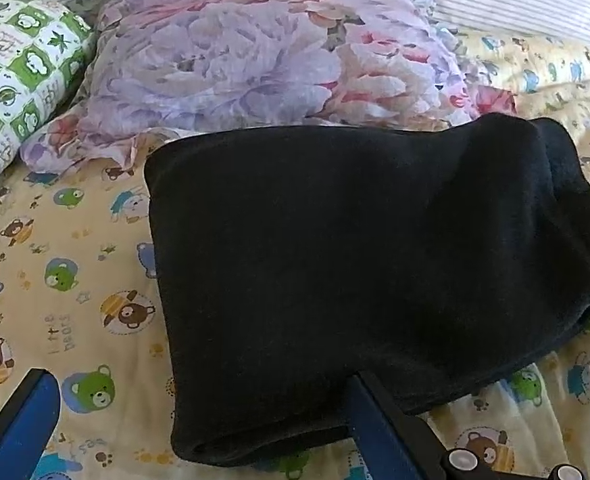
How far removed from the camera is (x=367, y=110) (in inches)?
13.38

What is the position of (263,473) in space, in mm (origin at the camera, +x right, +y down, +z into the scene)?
(-9, 93, 149)

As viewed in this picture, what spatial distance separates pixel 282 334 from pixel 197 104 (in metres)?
0.251

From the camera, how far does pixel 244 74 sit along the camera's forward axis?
32.7cm

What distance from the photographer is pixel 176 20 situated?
0.342m

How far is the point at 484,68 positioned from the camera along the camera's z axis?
418 millimetres

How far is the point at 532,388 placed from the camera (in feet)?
0.602

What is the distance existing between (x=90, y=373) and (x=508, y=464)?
0.204 m

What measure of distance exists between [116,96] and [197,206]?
0.728 feet

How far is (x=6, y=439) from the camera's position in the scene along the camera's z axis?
2.60 inches

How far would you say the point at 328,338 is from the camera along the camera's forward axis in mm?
138

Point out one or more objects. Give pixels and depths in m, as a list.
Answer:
- pants (379, 279): 0.157 m

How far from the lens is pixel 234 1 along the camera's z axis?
1.149 feet

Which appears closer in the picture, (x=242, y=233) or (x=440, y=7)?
(x=242, y=233)

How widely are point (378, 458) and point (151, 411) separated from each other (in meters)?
0.115

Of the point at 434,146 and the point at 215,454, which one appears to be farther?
the point at 434,146

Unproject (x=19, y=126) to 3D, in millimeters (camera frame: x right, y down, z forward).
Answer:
(-241, -108, 305)
